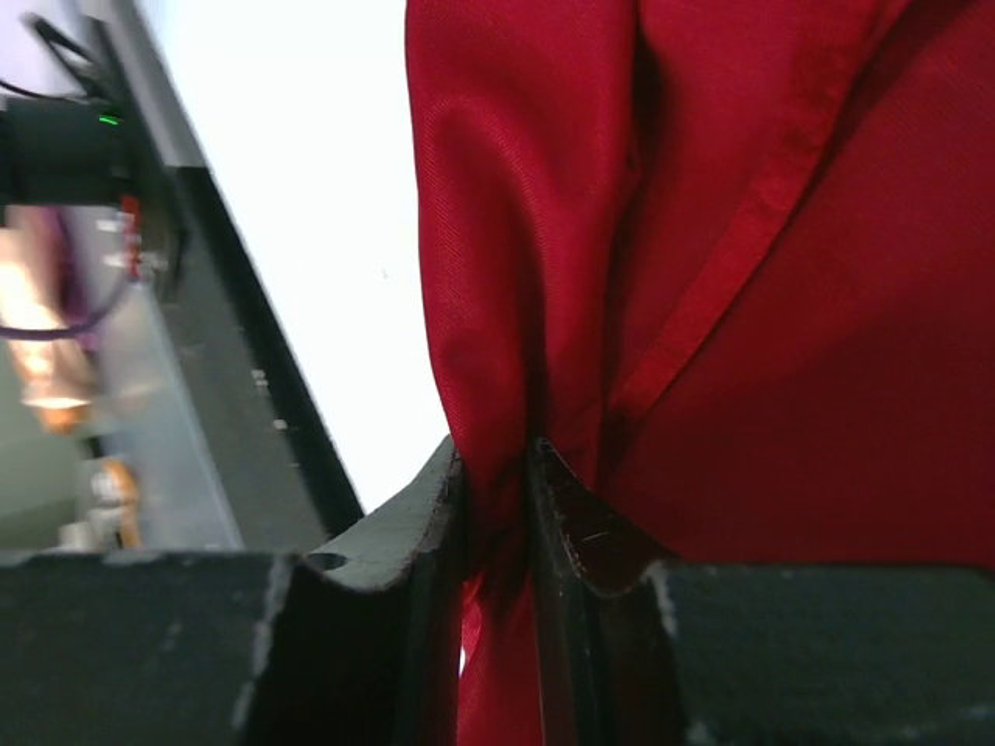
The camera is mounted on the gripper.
Measured at the fingertips, my distance to the napkin seen at column 684, row 264 is 0.062 m.
